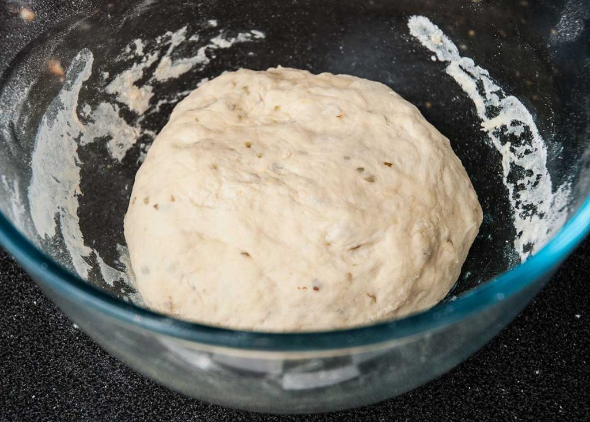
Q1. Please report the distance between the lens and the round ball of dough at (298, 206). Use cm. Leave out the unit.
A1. 38.8

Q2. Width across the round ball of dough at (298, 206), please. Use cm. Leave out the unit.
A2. 14.0

